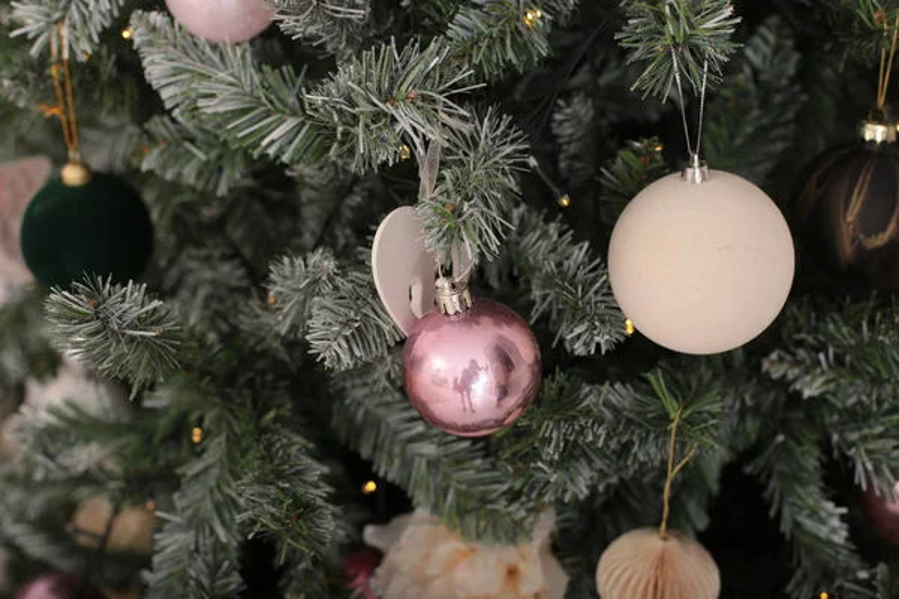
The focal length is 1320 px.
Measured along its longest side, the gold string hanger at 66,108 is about 3 inches.
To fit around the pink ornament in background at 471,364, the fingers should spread 2 inches.
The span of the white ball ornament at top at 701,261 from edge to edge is 3 inches.
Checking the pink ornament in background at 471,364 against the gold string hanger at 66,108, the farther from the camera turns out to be the gold string hanger.
